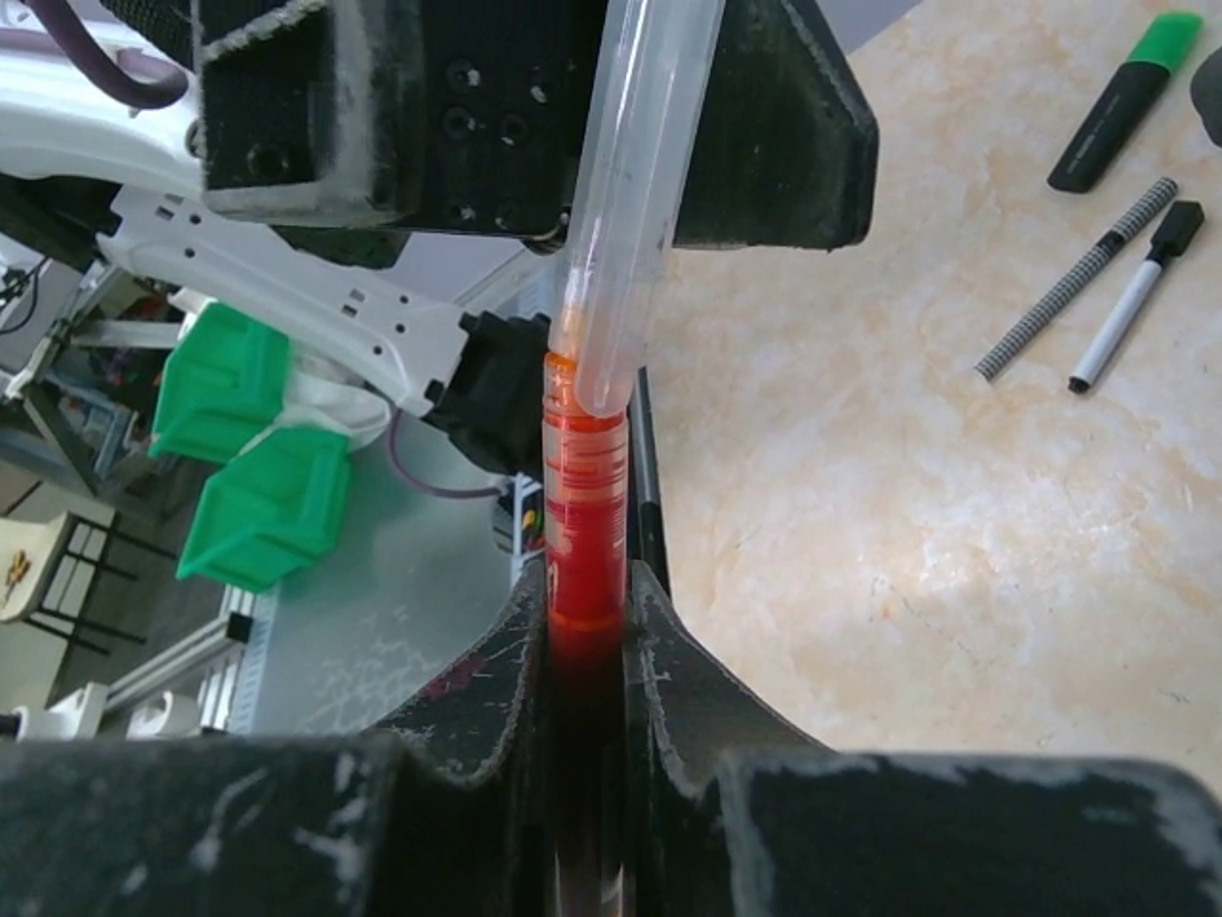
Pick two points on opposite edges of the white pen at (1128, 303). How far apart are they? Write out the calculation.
Actual span ≈ 10.5 cm
Opposite edges: (1070, 391), (1195, 203)
Span in pixels = √((1195 − 1070)² + (391 − 203)²) = 226 px
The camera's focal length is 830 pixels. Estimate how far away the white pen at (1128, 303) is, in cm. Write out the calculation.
Distance from the camera = focal length × actual span / span in pixels = 830 × 10.5 / 226 = 38.6 cm
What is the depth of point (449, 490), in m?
0.71
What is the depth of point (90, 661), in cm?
334.6
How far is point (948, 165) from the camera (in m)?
0.51
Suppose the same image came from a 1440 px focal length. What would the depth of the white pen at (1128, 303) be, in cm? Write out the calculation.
Distance from the camera = focal length × actual span / span in pixels = 1440 × 10.5 / 226 = 66.9 cm
